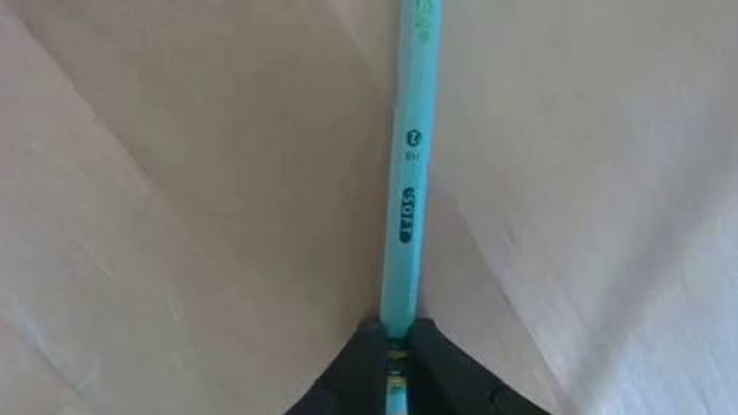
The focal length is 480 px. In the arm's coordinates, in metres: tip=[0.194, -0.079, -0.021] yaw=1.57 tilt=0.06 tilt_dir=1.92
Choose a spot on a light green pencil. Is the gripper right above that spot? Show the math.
Light green pencil: pixel (410, 162)
Spot straight below the gripper: (394, 345)
Error right in the image ≈ 0.000 m
Error up in the image ≈ 0.043 m
Image right, in the arm's axes = (cos(yaw), sin(yaw)) = (cos(1.57), sin(1.57)) = (0.001, 1.000)
Image up, in the arm's axes = (-sin(yaw), cos(yaw)) = (-1.000, 0.001)
Move = error right · image right + error up · image up = 0.000 · (0.001, 1.000) + 0.043 · (-1.000, 0.001) = (-0.043, 0.000) m
Target = tip + move = (0.194, -0.079) + (-0.043, 0.000) = (0.151, -0.079) m
Length of the move = √((-0.043)² + 0.000²) = 0.043 m
Lined up (within 0.02 m)? 0.043 ≥ 0.02, so no
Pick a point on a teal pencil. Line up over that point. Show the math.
Teal pencil: pixel (399, 299)
Spot straight below the gripper: (394, 345)
Error right in the image ≈ -0.001 m
Error up in the image ≈ 0.015 m
Image right, in the arm's axes = (cos(yaw), sin(yaw)) = (cos(1.57), sin(1.57)) = (0.001, 1.000)
Image up, in the arm's axes = (-sin(yaw), cos(yaw)) = (-1.000, 0.001)
Move = error right · image right + error up · image up = -0.001 · (0.001, 1.000) + 0.015 · (-1.000, 0.001) = (-0.015, -0.001) m
Target = tip + move = (0.194, -0.079) + (-0.015, -0.001) = (0.179, -0.080) m
Length of the move = √((-0.015)² + (-0.001)²) = 0.015 m
Lined up before moving (within 0.02 m)? 0.015 < 0.02, so yes
